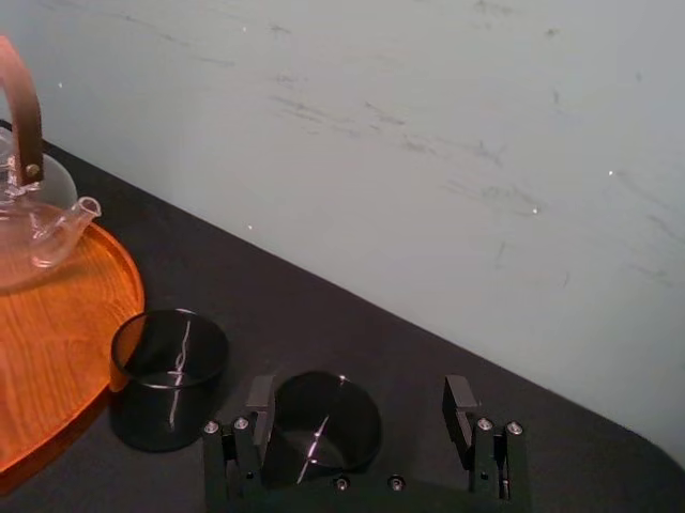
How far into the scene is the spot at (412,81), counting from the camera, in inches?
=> 14.4 inches
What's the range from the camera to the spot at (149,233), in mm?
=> 440 millimetres
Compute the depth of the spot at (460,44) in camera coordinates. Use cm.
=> 34.2 centimetres
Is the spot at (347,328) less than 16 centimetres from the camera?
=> no
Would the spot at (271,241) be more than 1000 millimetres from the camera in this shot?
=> no
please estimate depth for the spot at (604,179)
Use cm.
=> 34.0 centimetres
